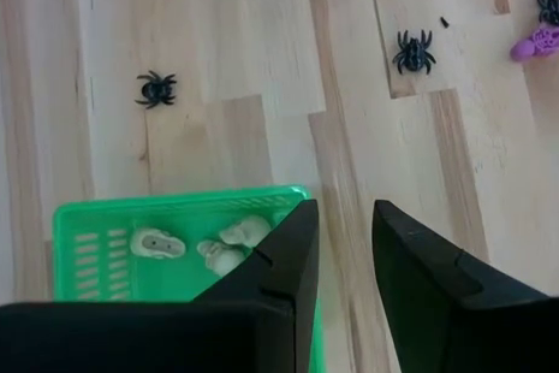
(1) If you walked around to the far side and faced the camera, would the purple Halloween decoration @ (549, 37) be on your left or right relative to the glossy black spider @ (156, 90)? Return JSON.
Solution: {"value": "left"}
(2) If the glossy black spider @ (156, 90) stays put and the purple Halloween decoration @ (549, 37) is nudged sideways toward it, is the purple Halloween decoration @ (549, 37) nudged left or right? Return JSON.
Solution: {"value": "left"}
